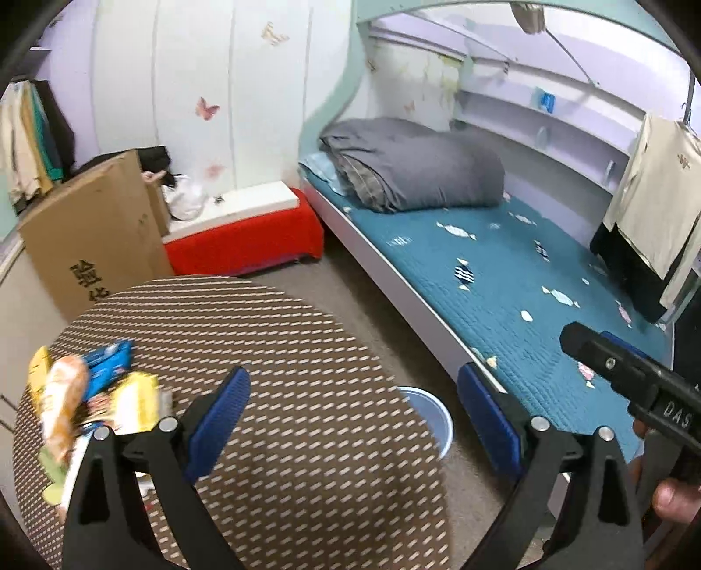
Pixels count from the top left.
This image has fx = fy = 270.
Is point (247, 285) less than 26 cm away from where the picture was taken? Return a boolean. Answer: false
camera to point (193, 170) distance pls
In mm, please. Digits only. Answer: 1129
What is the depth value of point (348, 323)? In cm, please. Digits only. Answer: 120.0
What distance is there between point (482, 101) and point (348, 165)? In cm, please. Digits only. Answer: 119.4
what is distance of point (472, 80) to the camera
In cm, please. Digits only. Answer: 131.6
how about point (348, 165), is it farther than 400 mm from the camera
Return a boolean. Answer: true
